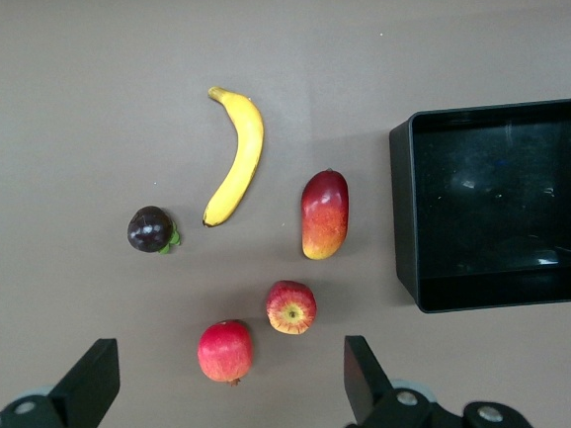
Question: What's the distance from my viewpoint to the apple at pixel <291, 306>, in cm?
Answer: I'd say 49.9 cm.

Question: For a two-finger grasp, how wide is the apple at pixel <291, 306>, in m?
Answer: Close to 0.067 m.

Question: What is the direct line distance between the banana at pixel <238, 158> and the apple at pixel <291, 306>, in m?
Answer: Roughly 0.206 m in a straight line.

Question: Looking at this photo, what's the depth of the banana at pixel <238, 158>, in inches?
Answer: Roughly 20.0 in.

